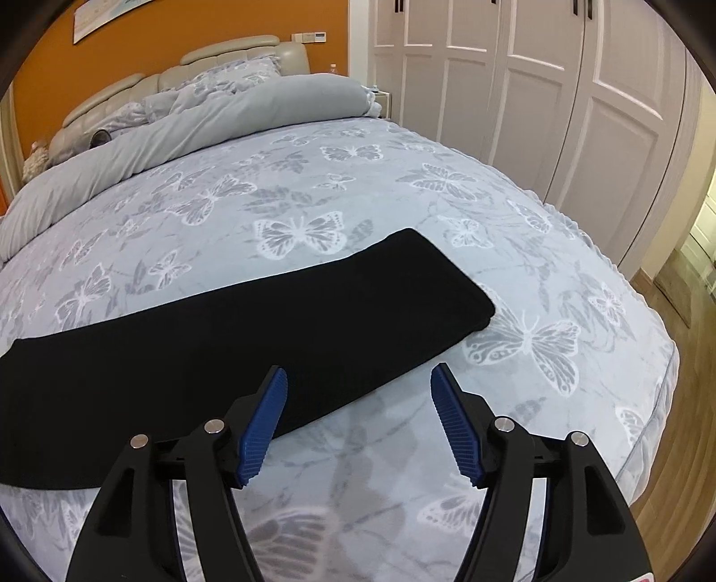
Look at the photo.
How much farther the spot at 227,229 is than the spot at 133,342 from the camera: 4.9 inches.
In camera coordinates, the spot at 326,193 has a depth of 14.9 inches.
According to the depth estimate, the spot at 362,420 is 6.9 inches from the camera.
